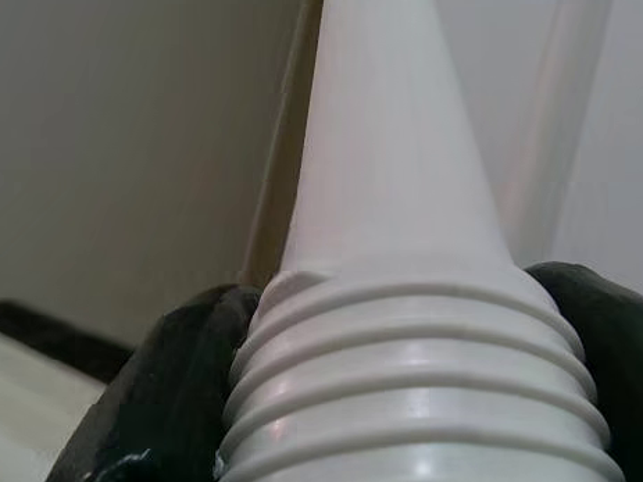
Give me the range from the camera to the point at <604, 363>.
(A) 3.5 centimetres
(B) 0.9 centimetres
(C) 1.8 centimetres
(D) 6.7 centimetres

(D) 6.7 centimetres

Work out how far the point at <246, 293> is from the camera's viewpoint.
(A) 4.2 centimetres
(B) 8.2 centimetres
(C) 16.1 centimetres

(B) 8.2 centimetres

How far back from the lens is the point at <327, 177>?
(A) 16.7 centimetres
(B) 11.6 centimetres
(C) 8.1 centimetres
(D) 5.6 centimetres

(C) 8.1 centimetres

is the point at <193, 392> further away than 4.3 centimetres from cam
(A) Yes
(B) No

(A) Yes

